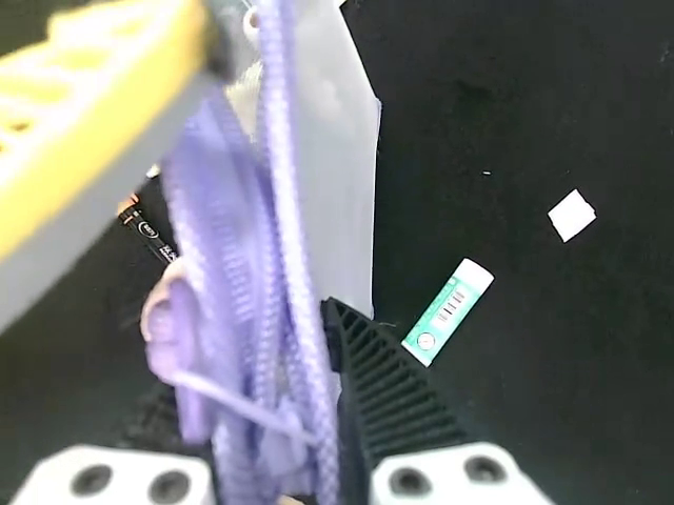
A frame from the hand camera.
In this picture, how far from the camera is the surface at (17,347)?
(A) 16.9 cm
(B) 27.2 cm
B
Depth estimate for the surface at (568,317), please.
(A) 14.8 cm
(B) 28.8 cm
B
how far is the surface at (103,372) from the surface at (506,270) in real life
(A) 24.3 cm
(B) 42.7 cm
A
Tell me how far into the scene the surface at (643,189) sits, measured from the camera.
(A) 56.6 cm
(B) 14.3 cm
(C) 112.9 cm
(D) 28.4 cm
D
